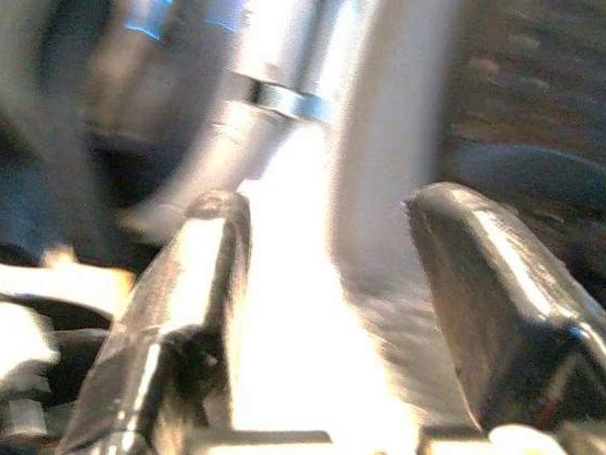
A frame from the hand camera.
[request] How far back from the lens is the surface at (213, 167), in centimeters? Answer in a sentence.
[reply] The camera sees the surface at (213, 167) at a depth of 31.6 cm.
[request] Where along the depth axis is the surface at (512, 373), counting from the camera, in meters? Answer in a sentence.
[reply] The surface at (512, 373) lies at roughly 0.064 m from the camera.
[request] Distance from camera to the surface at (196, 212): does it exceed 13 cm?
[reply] No
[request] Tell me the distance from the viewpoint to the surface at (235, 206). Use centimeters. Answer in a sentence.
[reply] Along the camera's viewing axis, the surface at (235, 206) is 7.9 cm out.
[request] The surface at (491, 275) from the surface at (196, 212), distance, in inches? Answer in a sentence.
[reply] In the real scene, the surface at (491, 275) and the surface at (196, 212) are separated by 1.9 in, point to point.
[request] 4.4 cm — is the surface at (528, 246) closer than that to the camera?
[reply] No
